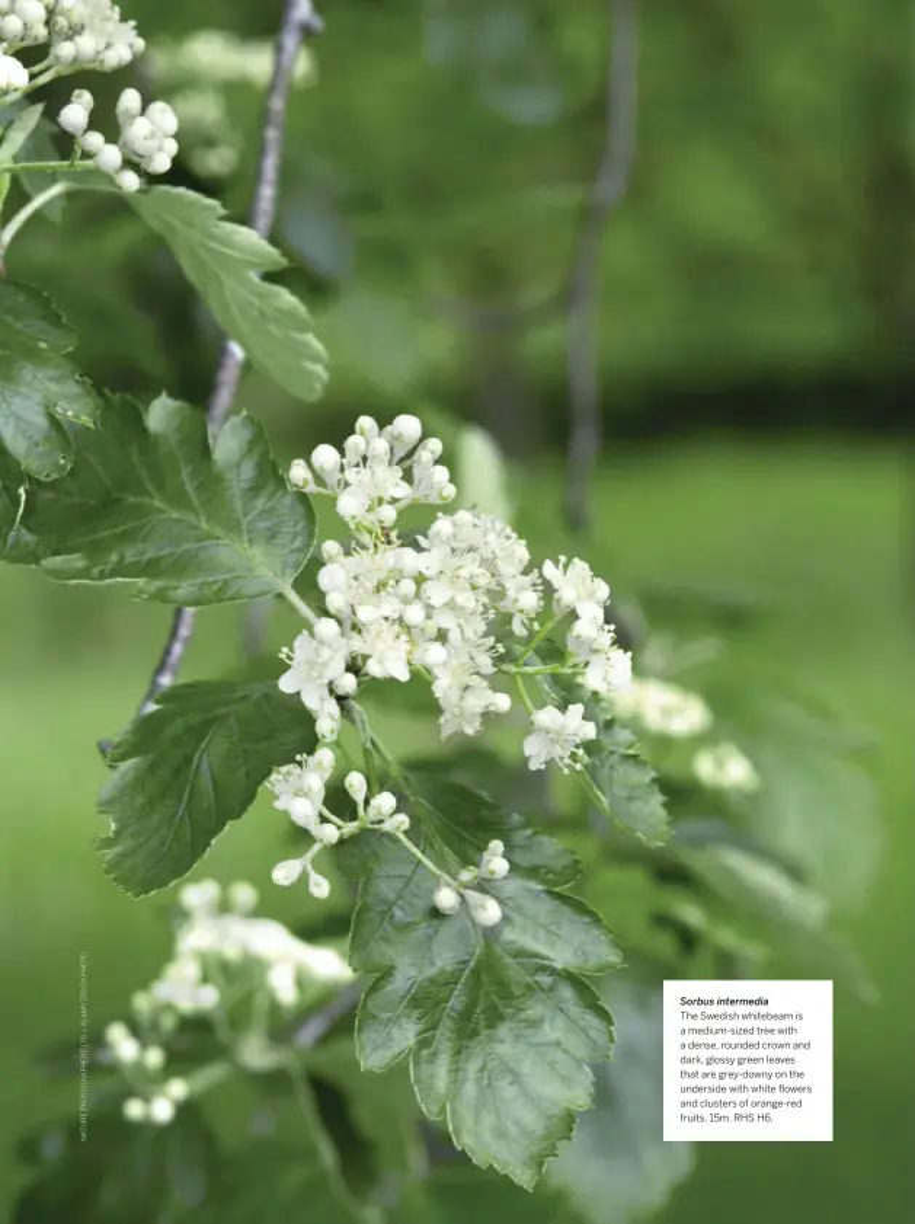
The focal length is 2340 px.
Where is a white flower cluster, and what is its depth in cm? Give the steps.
Position in the image: (431, 633)
Edge pixels: (418, 419), (440, 908)
Span in pixels = √((440 - 418)² + (908 - 419)²) = 489 px
Real span ≈ 10.0 cm
Depth = focal length · real span / span in pixels = 2340 · 10.0 / 489 = 47.9 cm
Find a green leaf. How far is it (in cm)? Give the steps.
Position in the image: (482, 981)
Edge pixels: (426, 777), (534, 1182)
Span in pixels = √((534 - 426)² + (1182 - 777)²) = 419 px
Real span ≈ 8.5 cm
Depth = focal length · real span / span in pixels = 2340 · 8.5 / 419 = 47.5 cm
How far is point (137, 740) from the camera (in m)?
0.485
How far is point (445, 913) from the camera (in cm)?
48.4
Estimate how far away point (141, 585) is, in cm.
48.9
